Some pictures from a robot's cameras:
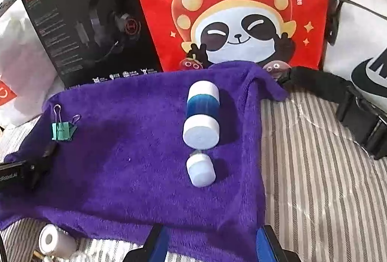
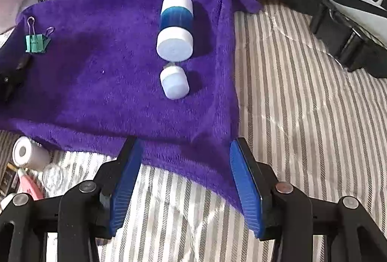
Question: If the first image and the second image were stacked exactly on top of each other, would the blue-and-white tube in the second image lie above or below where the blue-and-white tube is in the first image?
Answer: Above.

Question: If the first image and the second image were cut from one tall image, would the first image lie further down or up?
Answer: Up.

